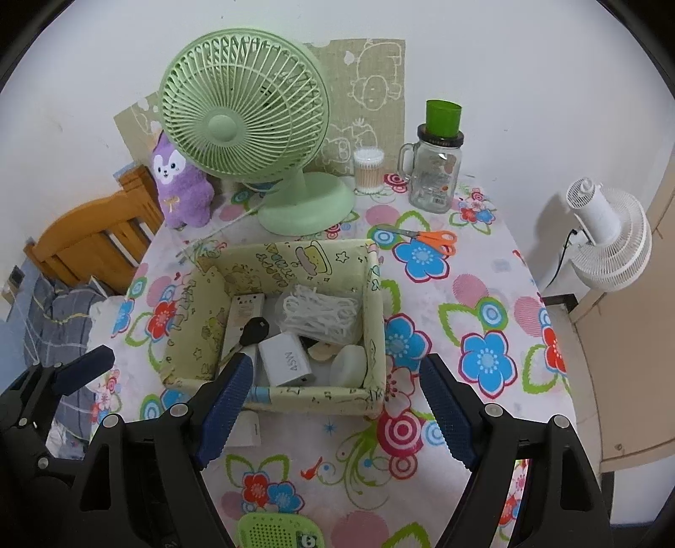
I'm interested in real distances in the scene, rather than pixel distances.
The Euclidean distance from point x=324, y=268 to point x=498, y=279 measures 250 mm.
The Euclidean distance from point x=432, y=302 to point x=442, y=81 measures 399 mm.
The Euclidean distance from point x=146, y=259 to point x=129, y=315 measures 135 mm.
